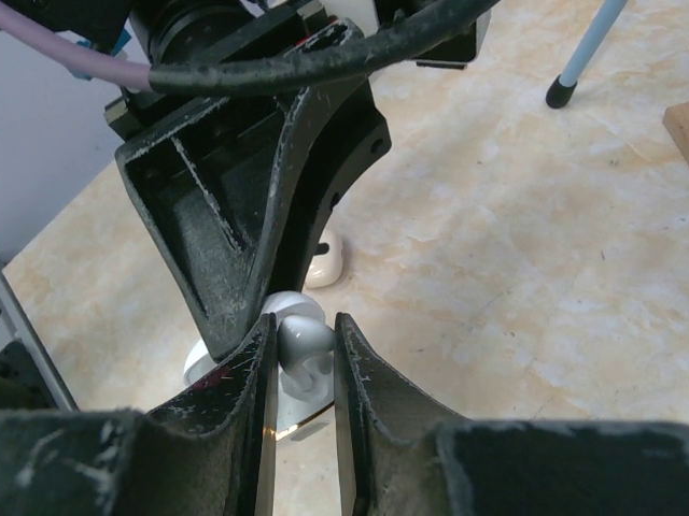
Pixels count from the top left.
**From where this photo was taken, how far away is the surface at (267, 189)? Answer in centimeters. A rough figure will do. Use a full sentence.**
Seen from the camera, the surface at (267, 189) lies at a depth of 16 cm.

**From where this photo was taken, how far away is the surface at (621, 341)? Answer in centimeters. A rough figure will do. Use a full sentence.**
Seen from the camera, the surface at (621, 341) lies at a depth of 30 cm.

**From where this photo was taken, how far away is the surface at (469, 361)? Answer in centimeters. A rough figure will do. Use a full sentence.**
Seen from the camera, the surface at (469, 361) lies at a depth of 33 cm.

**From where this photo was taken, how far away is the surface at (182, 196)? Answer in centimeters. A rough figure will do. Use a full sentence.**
Seen from the camera, the surface at (182, 196) lies at a depth of 17 cm.

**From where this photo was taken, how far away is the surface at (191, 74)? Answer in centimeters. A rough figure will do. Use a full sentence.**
Seen from the camera, the surface at (191, 74) lies at a depth of 12 cm.

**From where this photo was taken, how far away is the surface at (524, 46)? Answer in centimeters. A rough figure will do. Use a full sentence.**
Seen from the camera, the surface at (524, 46) lies at a depth of 47 cm.

